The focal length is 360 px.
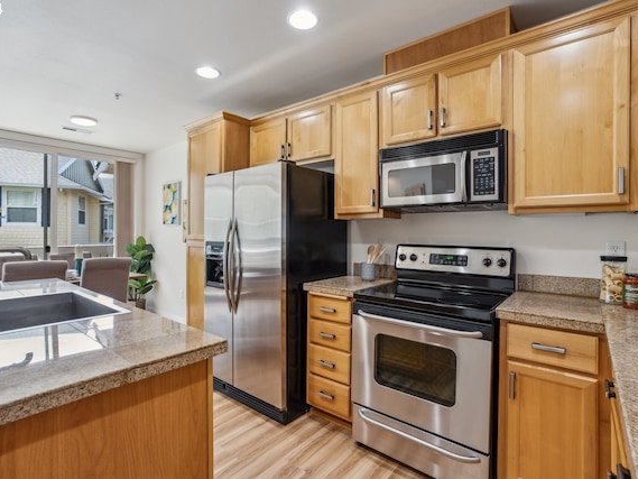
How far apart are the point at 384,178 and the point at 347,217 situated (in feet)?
1.36

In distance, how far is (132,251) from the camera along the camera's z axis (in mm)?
5129

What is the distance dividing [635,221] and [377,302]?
1.37 meters

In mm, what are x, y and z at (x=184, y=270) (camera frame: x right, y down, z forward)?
(-1781, 414, 4717)

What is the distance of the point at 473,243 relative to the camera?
2343mm

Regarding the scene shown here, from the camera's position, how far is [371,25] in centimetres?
207

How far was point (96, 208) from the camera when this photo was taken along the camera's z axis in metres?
5.25

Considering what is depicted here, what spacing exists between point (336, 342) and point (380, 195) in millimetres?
971

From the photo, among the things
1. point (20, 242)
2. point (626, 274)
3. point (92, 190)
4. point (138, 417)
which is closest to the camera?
point (138, 417)

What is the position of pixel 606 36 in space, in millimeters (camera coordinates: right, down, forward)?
(1289, -913, 1649)

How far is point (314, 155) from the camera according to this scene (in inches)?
105

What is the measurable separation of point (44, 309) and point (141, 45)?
5.50 feet

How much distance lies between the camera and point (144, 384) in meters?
0.98

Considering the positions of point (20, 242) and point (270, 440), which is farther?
point (20, 242)

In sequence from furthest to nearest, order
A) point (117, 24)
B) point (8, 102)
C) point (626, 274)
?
point (8, 102) > point (117, 24) > point (626, 274)

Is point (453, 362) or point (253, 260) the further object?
point (253, 260)

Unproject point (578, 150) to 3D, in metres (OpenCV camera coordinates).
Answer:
(1.21, -0.42, 1.72)

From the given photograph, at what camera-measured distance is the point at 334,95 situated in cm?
255

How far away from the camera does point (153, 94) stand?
310 centimetres

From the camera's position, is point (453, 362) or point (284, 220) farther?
point (284, 220)

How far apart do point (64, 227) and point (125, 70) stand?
3.13m

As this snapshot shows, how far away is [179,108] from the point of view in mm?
3447

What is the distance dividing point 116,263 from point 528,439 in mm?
3381
